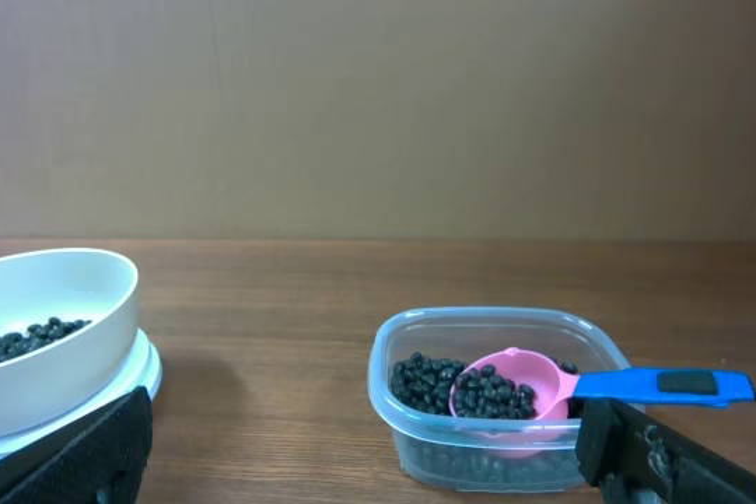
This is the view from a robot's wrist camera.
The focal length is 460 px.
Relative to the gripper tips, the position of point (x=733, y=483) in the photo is lower.
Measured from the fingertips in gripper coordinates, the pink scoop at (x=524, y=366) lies 0.11 meters right, 0.14 meters down and 0.19 meters forward.
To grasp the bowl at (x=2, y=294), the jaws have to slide left.
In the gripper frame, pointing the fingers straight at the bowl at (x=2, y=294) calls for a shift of 0.30 meters left and 0.11 meters down.
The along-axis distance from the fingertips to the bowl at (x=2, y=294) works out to 0.24 meters.
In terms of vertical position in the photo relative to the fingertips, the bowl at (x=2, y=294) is further up.
